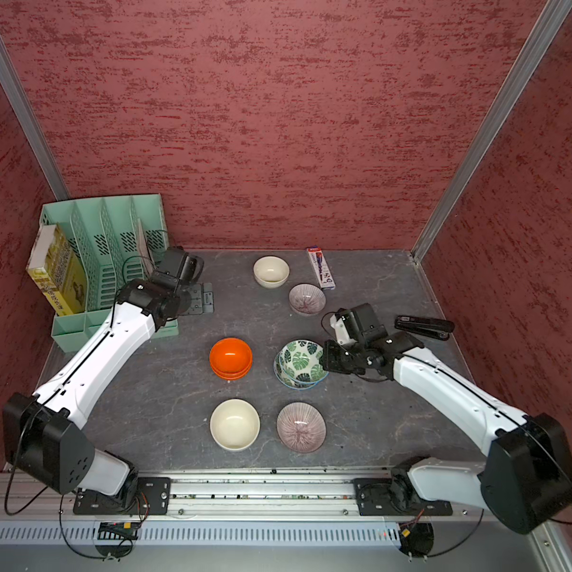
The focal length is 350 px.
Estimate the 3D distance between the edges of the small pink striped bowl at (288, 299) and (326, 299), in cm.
11.6
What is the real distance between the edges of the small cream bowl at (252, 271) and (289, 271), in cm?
12.1
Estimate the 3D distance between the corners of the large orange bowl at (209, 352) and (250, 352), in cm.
11.6
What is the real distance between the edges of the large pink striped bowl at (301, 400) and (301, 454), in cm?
11.8
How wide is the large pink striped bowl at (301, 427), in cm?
11.5
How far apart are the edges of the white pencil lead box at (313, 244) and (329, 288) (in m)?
0.186
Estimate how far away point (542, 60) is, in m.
0.770
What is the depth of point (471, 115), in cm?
90.3
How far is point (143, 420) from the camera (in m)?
0.860
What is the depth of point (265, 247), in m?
1.265
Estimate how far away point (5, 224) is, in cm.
82.5
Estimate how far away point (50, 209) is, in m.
0.973
